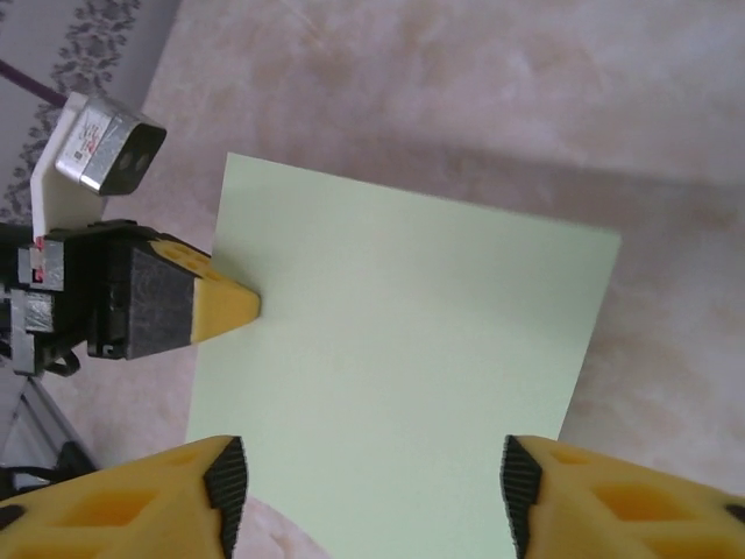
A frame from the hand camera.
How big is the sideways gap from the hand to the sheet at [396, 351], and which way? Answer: right: 0.011 meters
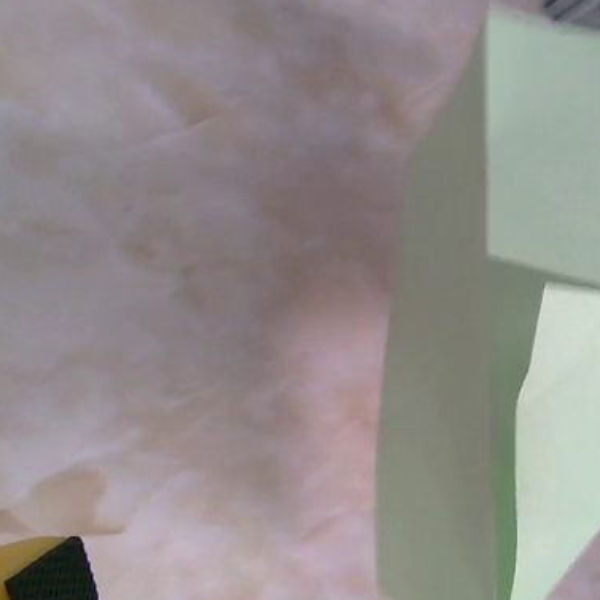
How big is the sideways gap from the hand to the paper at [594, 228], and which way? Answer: right: 0.057 meters
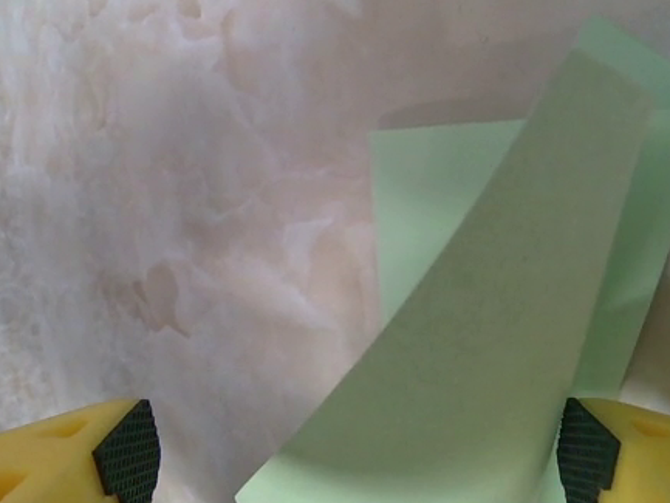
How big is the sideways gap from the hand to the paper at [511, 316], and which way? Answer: right: 0.022 meters
